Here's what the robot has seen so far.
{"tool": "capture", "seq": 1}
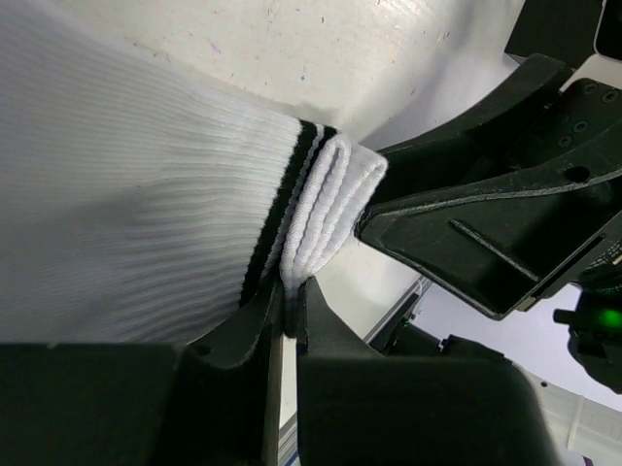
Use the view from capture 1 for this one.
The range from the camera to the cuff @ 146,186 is 3 inches.
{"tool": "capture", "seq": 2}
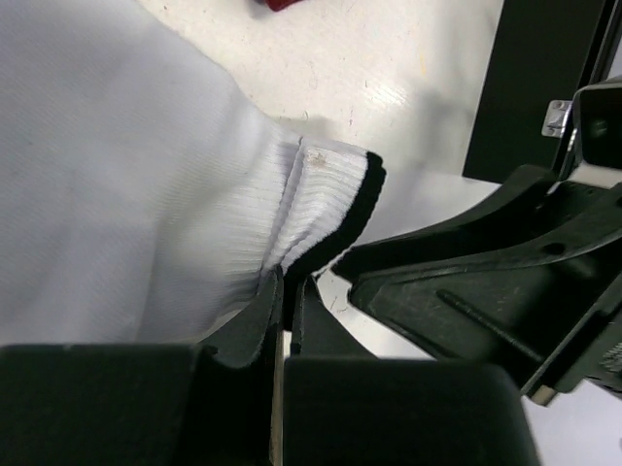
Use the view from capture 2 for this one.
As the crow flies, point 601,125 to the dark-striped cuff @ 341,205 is 6 inches.
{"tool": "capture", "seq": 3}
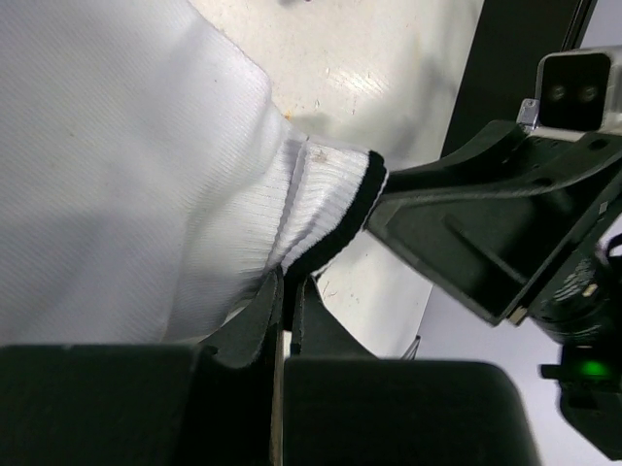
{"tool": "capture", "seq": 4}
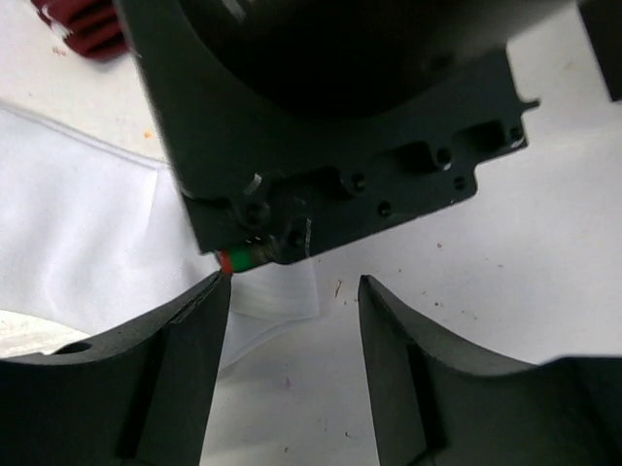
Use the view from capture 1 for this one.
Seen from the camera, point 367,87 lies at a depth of 6 inches.
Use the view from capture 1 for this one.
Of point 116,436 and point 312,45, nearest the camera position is point 116,436.
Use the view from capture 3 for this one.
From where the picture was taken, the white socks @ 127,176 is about 4 inches away.
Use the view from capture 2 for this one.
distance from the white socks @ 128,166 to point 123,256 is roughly 1 inch
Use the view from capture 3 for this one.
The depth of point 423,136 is 12 inches.
